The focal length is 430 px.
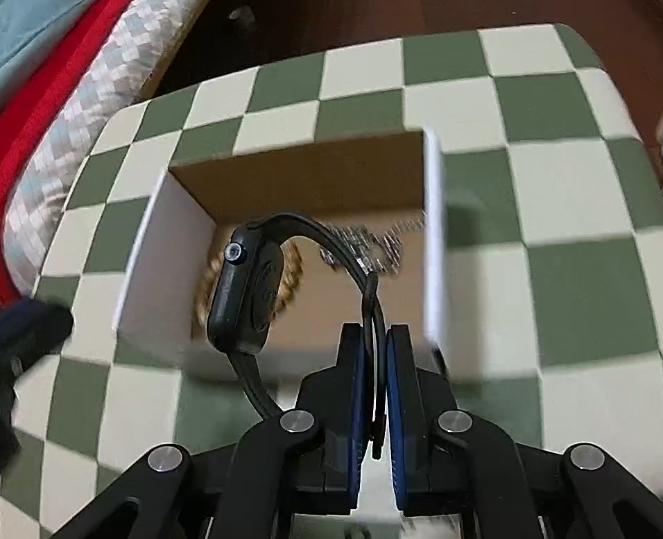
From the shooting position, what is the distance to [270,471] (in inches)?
2.61

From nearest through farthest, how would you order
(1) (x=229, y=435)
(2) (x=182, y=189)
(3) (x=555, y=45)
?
(1) (x=229, y=435) < (2) (x=182, y=189) < (3) (x=555, y=45)

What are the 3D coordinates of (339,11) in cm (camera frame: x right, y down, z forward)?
(0.9, -84.0, 121.8)

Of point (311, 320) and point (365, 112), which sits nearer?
point (311, 320)

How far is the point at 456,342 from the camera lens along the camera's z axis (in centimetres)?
23.2

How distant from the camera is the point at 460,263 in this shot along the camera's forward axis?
0.251 metres

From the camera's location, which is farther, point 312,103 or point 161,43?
point 161,43

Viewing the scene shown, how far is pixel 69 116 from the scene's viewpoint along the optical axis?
19.56 inches

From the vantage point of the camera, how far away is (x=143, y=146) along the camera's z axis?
0.415 m

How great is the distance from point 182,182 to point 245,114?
0.133 metres

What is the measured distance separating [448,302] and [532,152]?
0.416ft

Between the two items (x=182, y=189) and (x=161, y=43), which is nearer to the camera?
(x=182, y=189)

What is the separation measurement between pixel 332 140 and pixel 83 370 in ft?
0.899

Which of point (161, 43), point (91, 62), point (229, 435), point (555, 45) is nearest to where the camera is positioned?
point (229, 435)

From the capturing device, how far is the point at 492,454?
6.5cm

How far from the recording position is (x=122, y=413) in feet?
0.918

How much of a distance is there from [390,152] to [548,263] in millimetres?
116

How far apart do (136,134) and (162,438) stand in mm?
331

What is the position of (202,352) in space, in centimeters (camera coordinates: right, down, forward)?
(-6.6, 4.2, 20.7)

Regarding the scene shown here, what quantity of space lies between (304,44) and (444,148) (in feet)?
3.535

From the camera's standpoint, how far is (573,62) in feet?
0.958

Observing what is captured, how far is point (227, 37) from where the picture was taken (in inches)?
53.09

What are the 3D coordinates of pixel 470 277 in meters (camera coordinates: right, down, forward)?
(0.082, 0.005, 0.246)
